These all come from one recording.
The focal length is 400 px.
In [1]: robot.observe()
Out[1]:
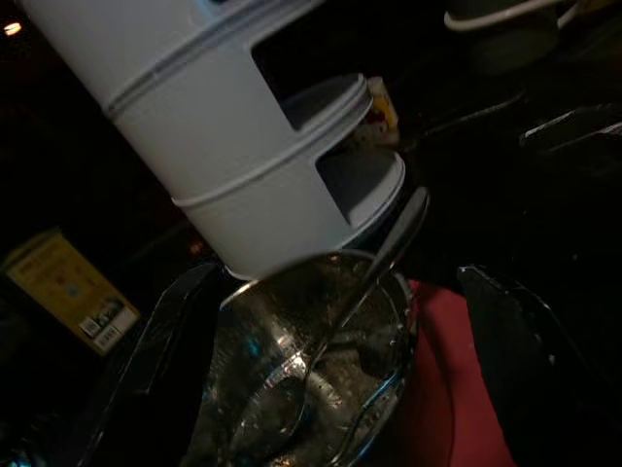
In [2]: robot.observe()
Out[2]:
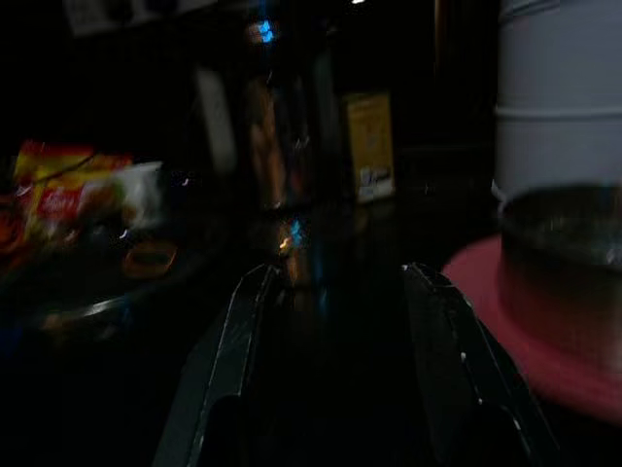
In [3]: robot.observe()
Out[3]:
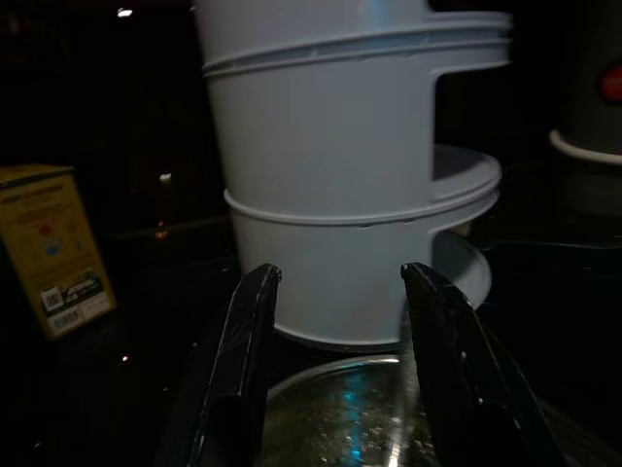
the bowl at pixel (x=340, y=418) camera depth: 186 mm
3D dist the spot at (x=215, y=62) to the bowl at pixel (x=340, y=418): 234 mm
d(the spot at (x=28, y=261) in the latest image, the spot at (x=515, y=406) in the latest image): 378 mm
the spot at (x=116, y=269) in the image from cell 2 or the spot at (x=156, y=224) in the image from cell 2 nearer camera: the spot at (x=116, y=269) in the image from cell 2
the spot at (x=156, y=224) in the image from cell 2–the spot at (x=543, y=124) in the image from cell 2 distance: 499 mm
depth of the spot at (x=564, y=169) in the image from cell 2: 408 mm
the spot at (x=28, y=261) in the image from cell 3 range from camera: 329 mm
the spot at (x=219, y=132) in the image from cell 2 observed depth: 456 mm
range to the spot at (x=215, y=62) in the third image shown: 271 mm
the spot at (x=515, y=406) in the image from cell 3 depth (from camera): 64 mm
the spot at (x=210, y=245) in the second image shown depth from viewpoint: 466 mm
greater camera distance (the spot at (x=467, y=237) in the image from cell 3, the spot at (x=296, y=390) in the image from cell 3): the spot at (x=467, y=237) in the image from cell 3
